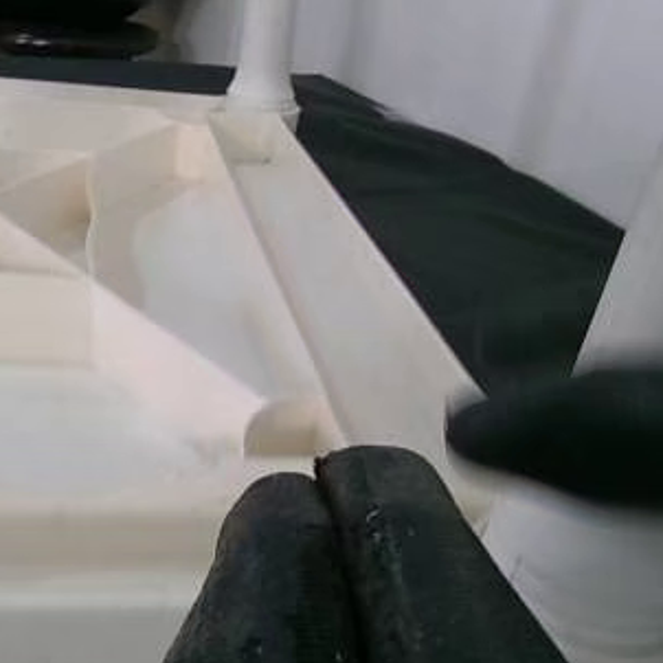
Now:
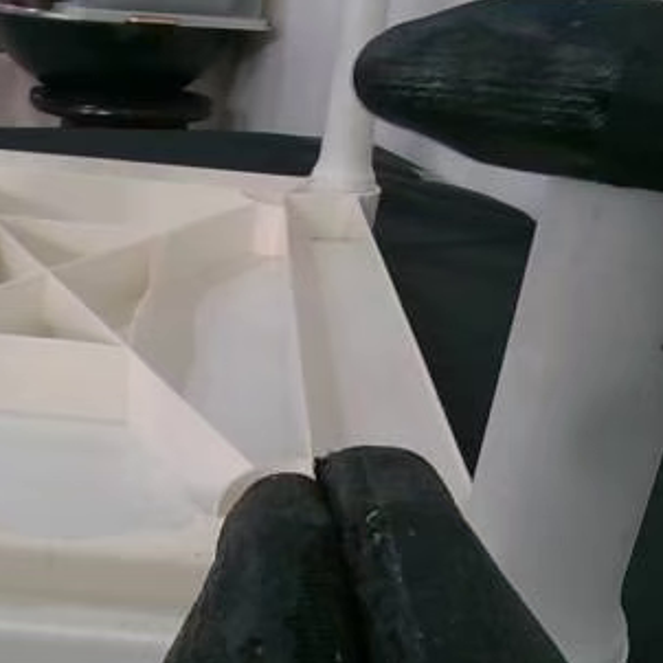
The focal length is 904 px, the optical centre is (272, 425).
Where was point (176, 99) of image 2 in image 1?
[119, 30]
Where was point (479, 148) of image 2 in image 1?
moved
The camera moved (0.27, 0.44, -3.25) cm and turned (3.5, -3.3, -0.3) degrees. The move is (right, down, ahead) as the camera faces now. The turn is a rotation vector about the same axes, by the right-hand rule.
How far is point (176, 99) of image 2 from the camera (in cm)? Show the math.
Same point in image 1: (119, 30)
Lens distortion: too large to triangulate
Estimated depth ≈ 102.1 cm
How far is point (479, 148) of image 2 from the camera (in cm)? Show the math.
Same point in image 1: it moved, so can't triangulate
Estimated depth ≈ 13.9 cm
